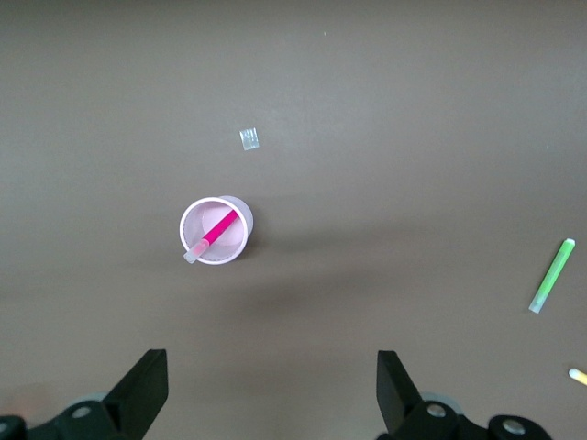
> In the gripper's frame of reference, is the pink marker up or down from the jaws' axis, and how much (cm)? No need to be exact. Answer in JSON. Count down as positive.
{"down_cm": -2}
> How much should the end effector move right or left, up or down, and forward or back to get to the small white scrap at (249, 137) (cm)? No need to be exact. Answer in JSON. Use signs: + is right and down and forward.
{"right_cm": -6, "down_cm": -16, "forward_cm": 39}
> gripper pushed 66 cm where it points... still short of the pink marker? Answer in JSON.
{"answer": false}
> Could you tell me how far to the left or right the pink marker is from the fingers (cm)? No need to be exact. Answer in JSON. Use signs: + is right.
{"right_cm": -10}
